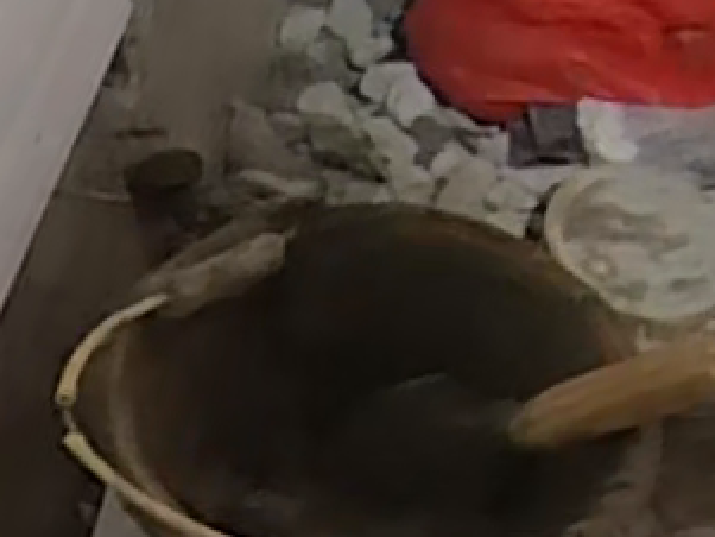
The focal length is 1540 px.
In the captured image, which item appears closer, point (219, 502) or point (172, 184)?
point (219, 502)

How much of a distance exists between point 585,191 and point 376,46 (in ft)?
1.227

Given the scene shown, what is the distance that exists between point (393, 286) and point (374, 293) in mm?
12

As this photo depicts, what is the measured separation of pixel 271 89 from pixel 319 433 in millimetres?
703

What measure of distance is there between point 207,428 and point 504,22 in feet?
1.943

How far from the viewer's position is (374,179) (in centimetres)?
134.2

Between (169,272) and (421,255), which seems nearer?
(169,272)

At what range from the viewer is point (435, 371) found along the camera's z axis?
2.958ft

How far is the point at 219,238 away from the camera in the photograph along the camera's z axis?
2.798 ft

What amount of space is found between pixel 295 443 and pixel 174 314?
126 millimetres

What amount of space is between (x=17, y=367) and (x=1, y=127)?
0.568 ft

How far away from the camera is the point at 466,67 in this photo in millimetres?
1365

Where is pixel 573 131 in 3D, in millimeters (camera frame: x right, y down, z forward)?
(189, -120, 1335)

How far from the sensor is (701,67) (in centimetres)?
136.0

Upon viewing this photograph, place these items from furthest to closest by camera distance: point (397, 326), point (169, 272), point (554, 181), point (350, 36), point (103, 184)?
point (350, 36) → point (554, 181) → point (103, 184) → point (397, 326) → point (169, 272)

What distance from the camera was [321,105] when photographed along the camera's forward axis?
1398 millimetres

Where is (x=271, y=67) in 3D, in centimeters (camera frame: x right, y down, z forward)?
(-8.5, -20.1, 154.1)

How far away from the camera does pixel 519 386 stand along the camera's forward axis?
90.2cm

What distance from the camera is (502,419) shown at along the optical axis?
35.07 inches

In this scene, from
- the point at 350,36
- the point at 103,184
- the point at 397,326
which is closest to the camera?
the point at 397,326

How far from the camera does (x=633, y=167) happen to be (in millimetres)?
1285

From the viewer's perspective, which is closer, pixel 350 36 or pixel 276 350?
pixel 276 350

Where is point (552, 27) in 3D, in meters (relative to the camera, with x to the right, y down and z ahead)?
(0.170, -0.211, 1.327)
